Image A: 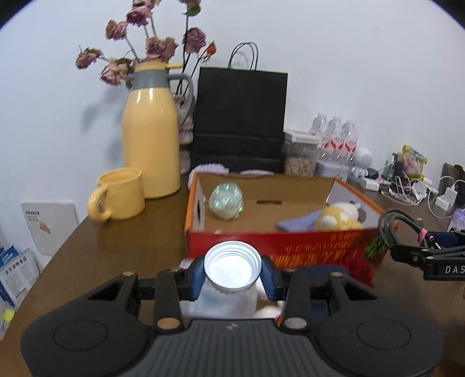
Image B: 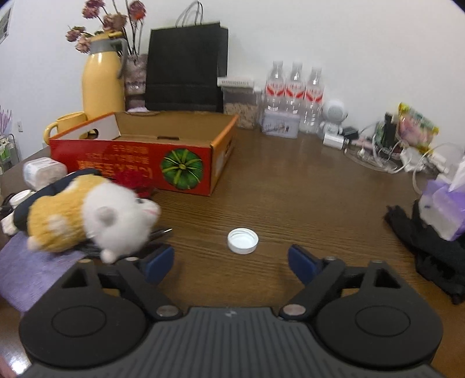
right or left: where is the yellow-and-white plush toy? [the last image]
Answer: left
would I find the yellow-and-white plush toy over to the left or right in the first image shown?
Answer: right
